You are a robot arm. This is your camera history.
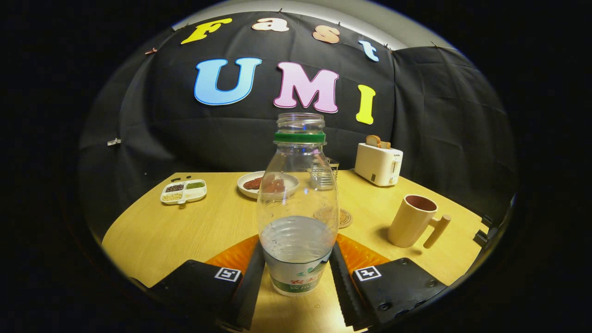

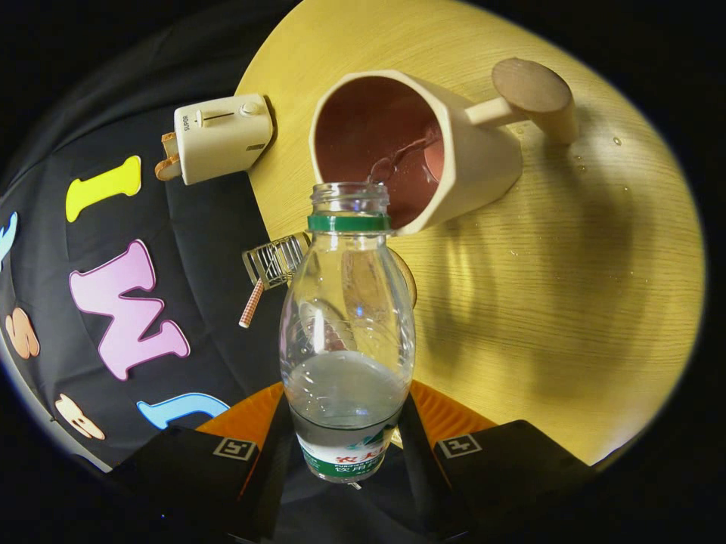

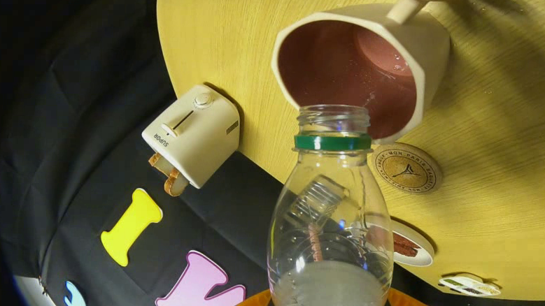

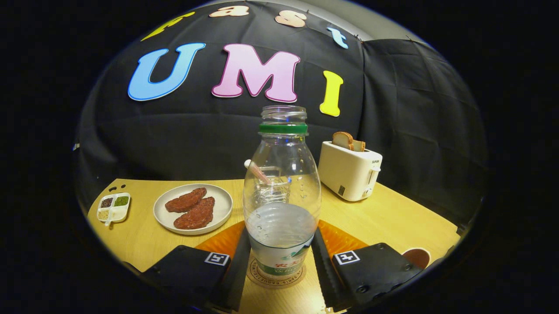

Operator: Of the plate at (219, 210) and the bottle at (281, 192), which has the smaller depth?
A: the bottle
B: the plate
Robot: A: the bottle
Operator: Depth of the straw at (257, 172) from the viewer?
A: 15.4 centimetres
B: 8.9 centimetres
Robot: B: 8.9 centimetres
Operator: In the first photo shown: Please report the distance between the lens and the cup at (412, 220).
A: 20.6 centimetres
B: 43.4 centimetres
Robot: A: 20.6 centimetres
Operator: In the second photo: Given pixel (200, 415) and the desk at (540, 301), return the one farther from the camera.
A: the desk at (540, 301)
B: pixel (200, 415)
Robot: B: pixel (200, 415)
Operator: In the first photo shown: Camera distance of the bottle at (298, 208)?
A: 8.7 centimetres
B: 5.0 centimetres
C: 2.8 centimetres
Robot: A: 8.7 centimetres
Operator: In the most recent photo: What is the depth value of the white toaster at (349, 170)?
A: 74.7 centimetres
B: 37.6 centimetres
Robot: B: 37.6 centimetres
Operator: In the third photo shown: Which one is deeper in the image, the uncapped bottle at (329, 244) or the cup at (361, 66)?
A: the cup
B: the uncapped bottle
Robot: A: the cup
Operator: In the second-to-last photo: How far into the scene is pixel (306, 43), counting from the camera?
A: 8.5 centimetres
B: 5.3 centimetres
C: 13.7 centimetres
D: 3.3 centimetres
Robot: C: 13.7 centimetres
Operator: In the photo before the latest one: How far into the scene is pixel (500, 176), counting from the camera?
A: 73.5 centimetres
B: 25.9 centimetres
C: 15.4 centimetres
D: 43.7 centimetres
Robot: C: 15.4 centimetres
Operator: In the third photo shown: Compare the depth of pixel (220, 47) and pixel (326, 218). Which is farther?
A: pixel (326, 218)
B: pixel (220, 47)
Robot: B: pixel (220, 47)
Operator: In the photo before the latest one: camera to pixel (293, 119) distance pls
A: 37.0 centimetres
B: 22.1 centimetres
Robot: A: 37.0 centimetres
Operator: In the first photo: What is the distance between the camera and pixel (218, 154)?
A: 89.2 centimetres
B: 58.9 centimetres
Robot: B: 58.9 centimetres
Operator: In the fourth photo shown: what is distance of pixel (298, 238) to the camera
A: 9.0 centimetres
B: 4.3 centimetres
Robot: A: 9.0 centimetres
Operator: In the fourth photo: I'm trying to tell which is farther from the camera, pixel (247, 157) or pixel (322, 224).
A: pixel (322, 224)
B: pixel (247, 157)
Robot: B: pixel (247, 157)
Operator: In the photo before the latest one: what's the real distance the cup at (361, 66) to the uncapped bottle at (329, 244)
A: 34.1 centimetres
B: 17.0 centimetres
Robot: B: 17.0 centimetres
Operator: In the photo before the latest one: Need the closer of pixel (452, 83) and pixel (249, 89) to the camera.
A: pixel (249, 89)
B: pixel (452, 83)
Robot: B: pixel (452, 83)
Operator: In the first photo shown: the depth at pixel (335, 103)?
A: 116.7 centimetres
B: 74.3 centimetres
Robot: B: 74.3 centimetres
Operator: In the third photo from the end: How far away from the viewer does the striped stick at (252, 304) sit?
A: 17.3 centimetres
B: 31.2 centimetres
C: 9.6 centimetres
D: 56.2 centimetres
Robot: B: 31.2 centimetres
